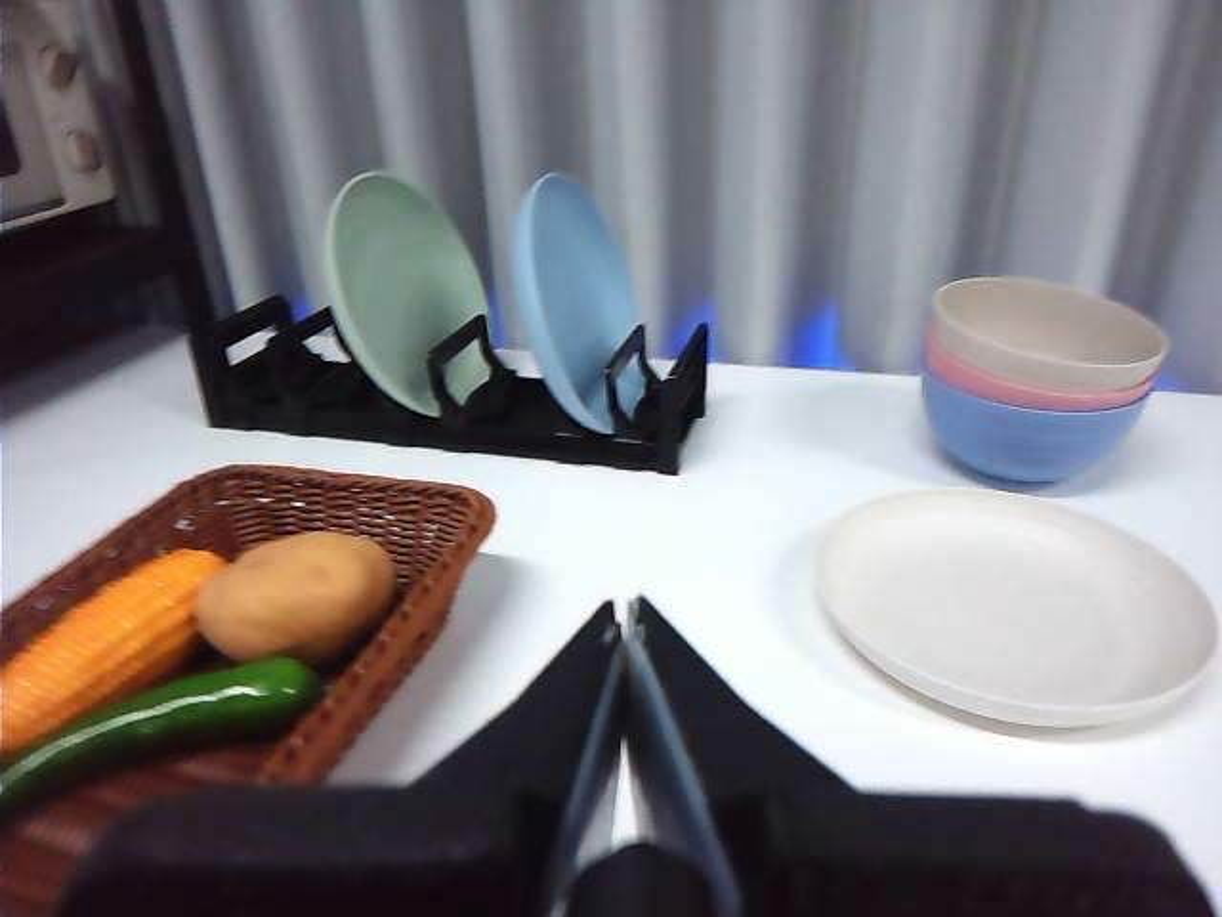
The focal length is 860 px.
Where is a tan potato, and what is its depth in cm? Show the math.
Position in the image: (294, 597)
Endpoints: (296, 535), (296, 658)
Span in pixels = 658 - 535 = 123 px
True span: about 5.8 cm
Distance from the camera = focal length * true span / span in pixels = 860 * 5.8 / 123 = 40.6 cm
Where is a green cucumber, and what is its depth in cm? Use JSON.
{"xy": [165, 723], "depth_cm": 36.5}
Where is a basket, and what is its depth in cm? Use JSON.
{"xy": [363, 511], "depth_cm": 49.4}
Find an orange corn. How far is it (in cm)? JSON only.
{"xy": [107, 640], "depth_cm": 38.5}
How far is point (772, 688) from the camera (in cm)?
43.2
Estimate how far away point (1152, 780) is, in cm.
37.5
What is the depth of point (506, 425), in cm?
66.9
